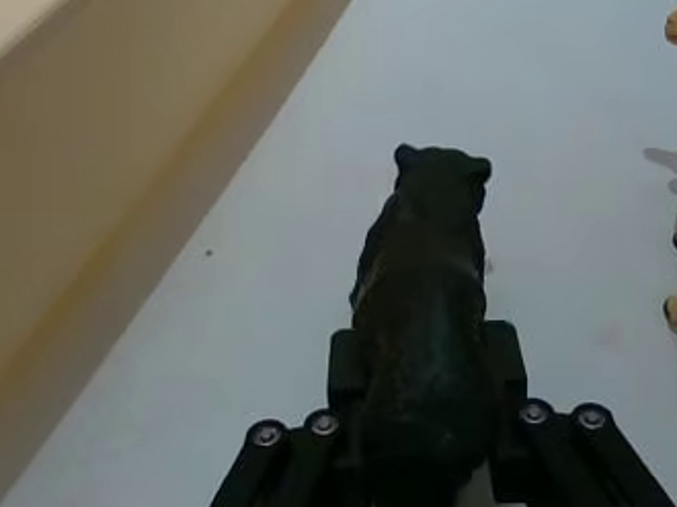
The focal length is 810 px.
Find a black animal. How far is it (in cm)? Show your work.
Position in the image: (417, 294)
Opposite edges: (358, 333), (481, 330)
Span in the image = √((481 - 358)² + (333 - 330)²) = 123 px
True span ≈ 2.3 cm
Depth = focal length · true span / span in the image = 810 · 2.3 / 123 = 15.1 cm
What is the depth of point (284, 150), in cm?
23.7
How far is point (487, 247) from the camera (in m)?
0.216
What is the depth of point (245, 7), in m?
0.236
